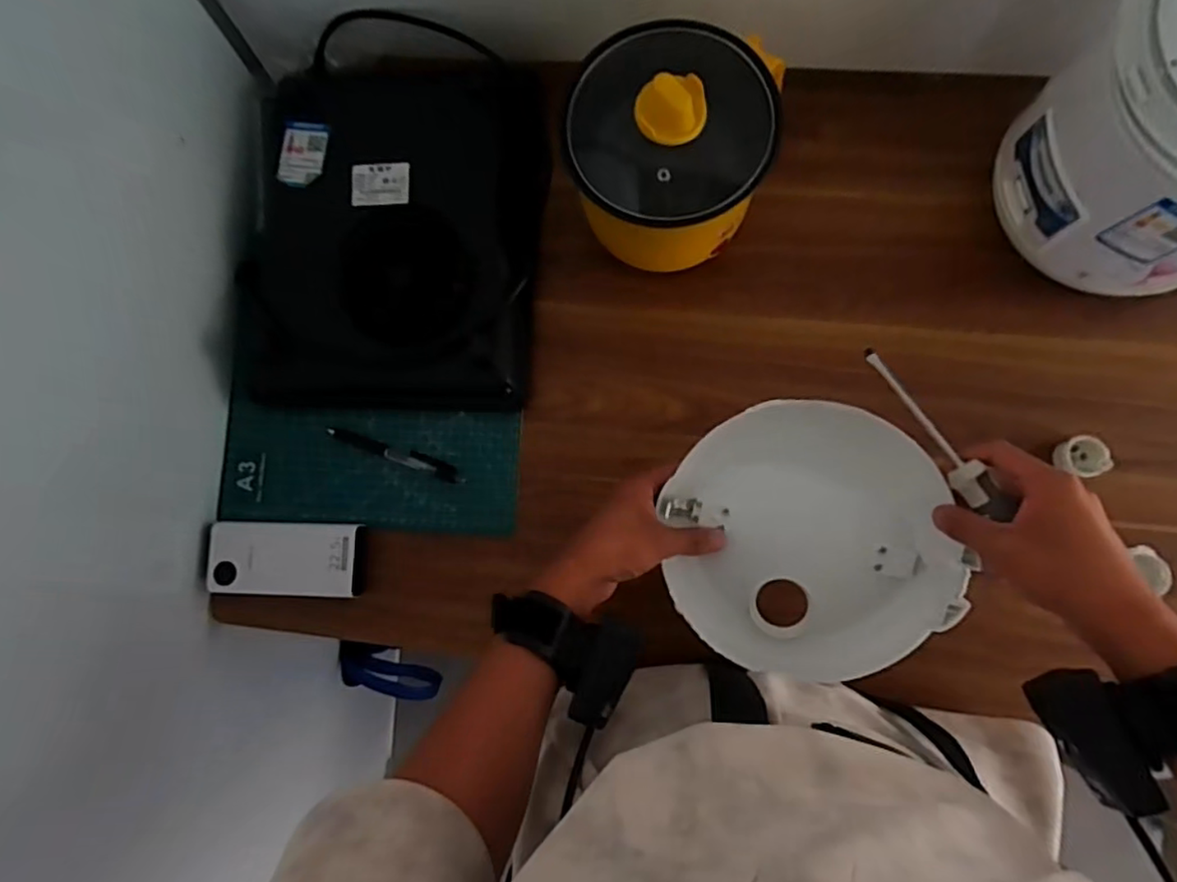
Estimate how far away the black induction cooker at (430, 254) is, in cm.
61.0
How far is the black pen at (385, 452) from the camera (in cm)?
60.7
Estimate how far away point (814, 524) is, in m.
0.450
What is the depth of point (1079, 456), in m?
0.532
